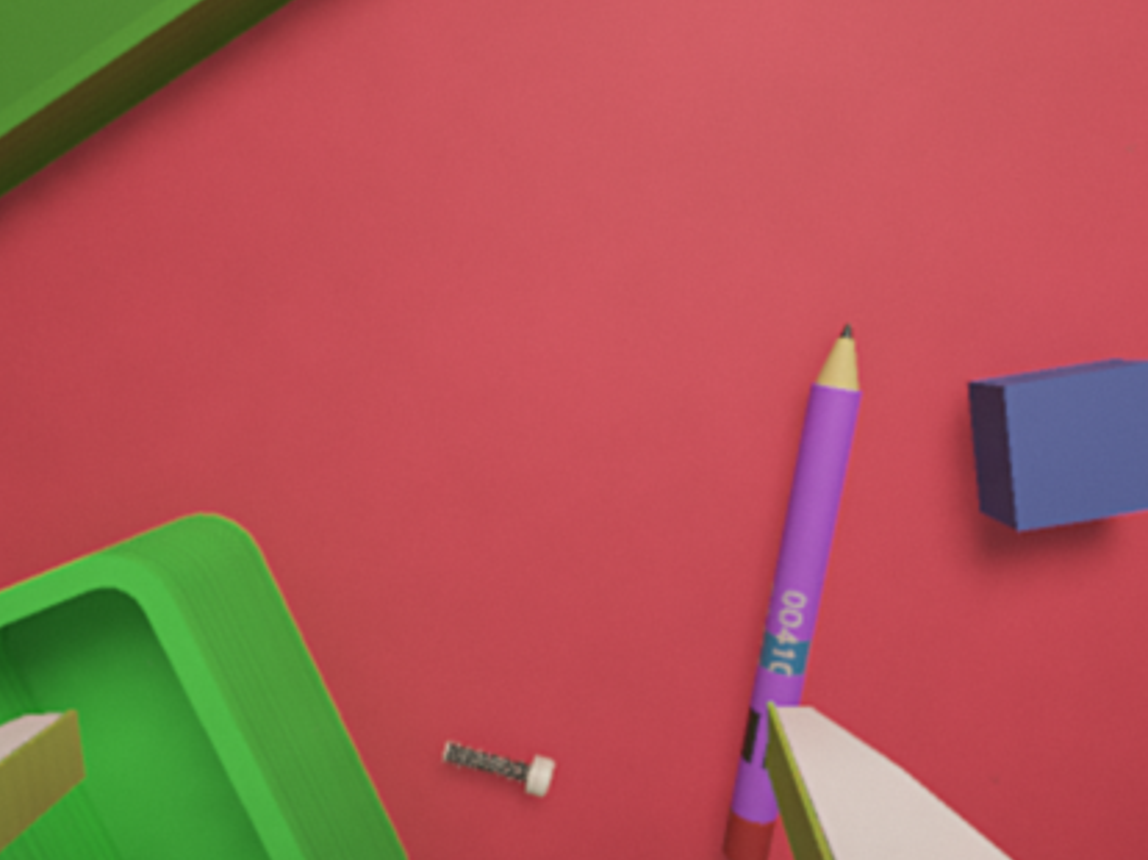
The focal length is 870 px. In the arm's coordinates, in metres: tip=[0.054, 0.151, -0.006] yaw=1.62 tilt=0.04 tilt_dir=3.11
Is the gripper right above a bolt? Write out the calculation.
Bolt: pixel (503, 767)
Going straight down, the gripper lands at: (501, 582)
Error right in the picture ≈ 0.000 m
Error up in the picture ≈ -0.039 m
Picture right, in the arm's axes = (cos(yaw), sin(yaw)) = (cos(1.62), sin(1.62)) = (-0.049, 0.999)
Picture up, in the arm's axes = (-sin(yaw), cos(yaw)) = (-0.999, -0.049)
Move = error right * picture right + error up * picture up = 0.000 * (-0.049, 0.999) + (-0.039) * (-0.999, -0.049) = (0.039, 0.002) m
New position = tip + move = (0.054, 0.151) + (0.039, 0.002) = (0.093, 0.153) m
Length of the move = sqrt(0.039^2 + 0.002^2) = 0.039 m
Lined up (within 0.02 m)? 0.039 >= 0.02, so no
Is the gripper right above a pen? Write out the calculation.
Pen: pixel (794, 592)
Going straight down, the gripper lands at: (501, 582)
Error right in the picture ≈ 0.061 m
Error up in the picture ≈ 0.000 m
Picture right, in the arm's axes = (cos(yaw), sin(yaw)) = (cos(1.62), sin(1.62)) = (-0.049, 0.999)
Picture up, in the arm's axes = (-sin(yaw), cos(yaw)) = (-0.999, -0.049)
Move = error right * picture right + error up * picture up = 0.061 * (-0.049, 0.999) + 0.000 * (-0.999, -0.049) = (-0.003, 0.061) m
New position = tip + move = (0.054, 0.151) + (-0.003, 0.061) = (0.051, 0.212) m
Length of the move = sqrt((-0.003)^2 + 0.061^2) = 0.061 m
Lined up (within 0.02 m)? 0.061 >= 0.02, so no
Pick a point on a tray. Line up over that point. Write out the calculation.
Tray: pixel (156, 797)
Going straight down, the gripper lands at: (501, 582)
Error right in the picture ≈ -0.076 m
Error up in the picture ≈ -0.047 m
Picture right, in the arm's axes = (cos(yaw), sin(yaw)) = (cos(1.62), sin(1.62)) = (-0.049, 0.999)
Picture up, in the arm's axes = (-sin(yaw), cos(yaw)) = (-0.999, -0.049)
Move = error right * picture right + error up * picture up = -0.076 * (-0.049, 0.999) + (-0.047) * (-0.999, -0.049) = (0.051, -0.074) m
New position = tip + move = (0.054, 0.151) + (0.051, -0.074) = (0.105, 0.077) m
Length of the move = sqrt(0.051^2 + (-0.074)^2) = 0.090 m
Lined up already (within 0.02 m)? 0.090 >= 0.02, so no
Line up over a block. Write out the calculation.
Block: pixel (1071, 442)
Going straight down, the gripper lands at: (501, 582)
Error right in the picture ≈ 0.111 m
Error up in the picture ≈ 0.032 m
Picture right, in the arm's axes = (cos(yaw), sin(yaw)) = (cos(1.62), sin(1.62)) = (-0.049, 0.999)
Picture up, in the arm's axes = (-sin(yaw), cos(yaw)) = (-0.999, -0.049)
Move = error right * picture right + error up * picture up = 0.111 * (-0.049, 0.999) + 0.032 * (-0.999, -0.049) = (-0.037, 0.109) m
New position = tip + move = (0.054, 0.151) + (-0.037, 0.109) = (0.017, 0.260) m
Length of the move = sqrt((-0.037)^2 + 0.109^2) = 0.115 m
Lined up already (within 0.02 m)? 0.115 >= 0.02, so no
